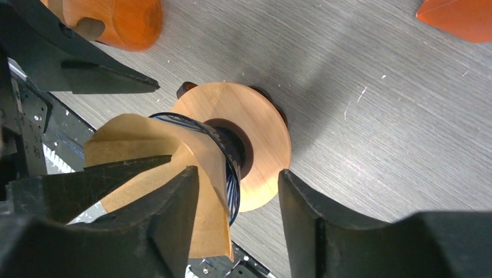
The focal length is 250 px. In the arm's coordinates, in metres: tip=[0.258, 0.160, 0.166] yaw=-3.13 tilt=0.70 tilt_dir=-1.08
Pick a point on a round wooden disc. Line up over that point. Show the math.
Round wooden disc: at (230, 101)
Going straight down, the gripper lands at: (265, 145)
Gap right in the picture ≈ -0.031 m
Gap up in the picture ≈ 0.035 m
Picture right, in the arm's axes = (cos(yaw), sin(yaw)) = (cos(-3.13), sin(-3.13)) = (-1.000, -0.012)
Picture up, in the arm's axes = (-sin(yaw), cos(yaw)) = (0.012, -1.000)
Move = gap right × picture right + gap up × picture up = -0.031 × (-1.000, -0.012) + 0.035 × (0.012, -1.000) = (0.031, -0.035) m
Target = tip + move = (0.258, 0.160) + (0.031, -0.035) = (0.289, 0.125) m
Length of the move = √(0.031² + (-0.035)²) = 0.047 m
Lined up before moving (within 0.02 m)? 0.047 ≥ 0.02, so no
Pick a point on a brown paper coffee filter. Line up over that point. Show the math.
Brown paper coffee filter: at (134, 136)
Going straight down, the gripper lands at: (265, 145)
Gap right in the picture ≈ -0.062 m
Gap up in the picture ≈ 0.021 m
Picture right, in the arm's axes = (cos(yaw), sin(yaw)) = (cos(-3.13), sin(-3.13)) = (-1.000, -0.012)
Picture up, in the arm's axes = (-sin(yaw), cos(yaw)) = (0.012, -1.000)
Move = gap right × picture right + gap up × picture up = -0.062 × (-1.000, -0.012) + 0.021 × (0.012, -1.000) = (0.062, -0.020) m
Target = tip + move = (0.258, 0.160) + (0.062, -0.020) = (0.320, 0.140) m
Length of the move = √(0.062² + (-0.020)²) = 0.065 m
Lined up before moving (within 0.02 m)? 0.065 ≥ 0.02, so no
